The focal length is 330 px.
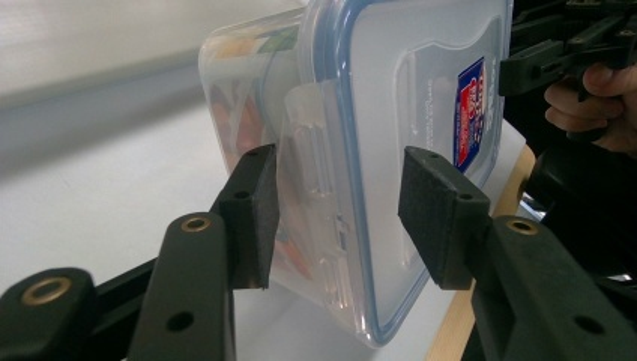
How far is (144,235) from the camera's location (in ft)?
0.572

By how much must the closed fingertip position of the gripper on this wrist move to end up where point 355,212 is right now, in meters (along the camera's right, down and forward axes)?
(0.008, 0.016, 0.004)

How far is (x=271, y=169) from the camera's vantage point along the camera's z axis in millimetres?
106

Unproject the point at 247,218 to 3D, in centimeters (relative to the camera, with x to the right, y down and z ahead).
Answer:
(-1.8, 1.0, 8.2)

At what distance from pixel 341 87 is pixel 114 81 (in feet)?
0.629

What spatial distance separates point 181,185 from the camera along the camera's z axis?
0.199 metres

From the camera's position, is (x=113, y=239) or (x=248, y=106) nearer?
(x=248, y=106)

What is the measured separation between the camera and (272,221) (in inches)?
4.01

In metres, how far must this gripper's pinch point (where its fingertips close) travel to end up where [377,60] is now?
0.038

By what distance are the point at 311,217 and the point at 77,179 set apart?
13.7 centimetres

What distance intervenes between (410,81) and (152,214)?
15.2cm

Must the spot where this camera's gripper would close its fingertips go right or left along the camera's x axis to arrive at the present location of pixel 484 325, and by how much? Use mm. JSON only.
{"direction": "right", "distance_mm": 32}

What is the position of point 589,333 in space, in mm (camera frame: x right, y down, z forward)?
(40, 22, 48)

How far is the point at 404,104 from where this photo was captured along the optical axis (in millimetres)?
138

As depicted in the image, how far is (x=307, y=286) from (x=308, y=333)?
1.45 inches

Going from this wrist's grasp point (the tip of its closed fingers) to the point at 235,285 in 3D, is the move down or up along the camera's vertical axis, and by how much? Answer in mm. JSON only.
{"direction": "down", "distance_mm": 32}

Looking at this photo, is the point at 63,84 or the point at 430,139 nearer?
the point at 430,139

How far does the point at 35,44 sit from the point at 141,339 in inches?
9.13

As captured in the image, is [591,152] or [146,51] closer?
[146,51]

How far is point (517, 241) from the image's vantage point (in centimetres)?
6.9

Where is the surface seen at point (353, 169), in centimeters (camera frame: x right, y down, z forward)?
(1.1, -0.4, 10.4)

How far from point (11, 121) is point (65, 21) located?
3.17 inches

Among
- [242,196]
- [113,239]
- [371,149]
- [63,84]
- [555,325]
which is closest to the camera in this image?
[555,325]

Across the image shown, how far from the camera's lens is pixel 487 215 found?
3.18 inches

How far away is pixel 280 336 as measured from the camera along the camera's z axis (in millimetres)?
174

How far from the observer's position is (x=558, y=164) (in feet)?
1.158

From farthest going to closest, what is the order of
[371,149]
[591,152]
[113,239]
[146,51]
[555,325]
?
1. [591,152]
2. [146,51]
3. [113,239]
4. [371,149]
5. [555,325]
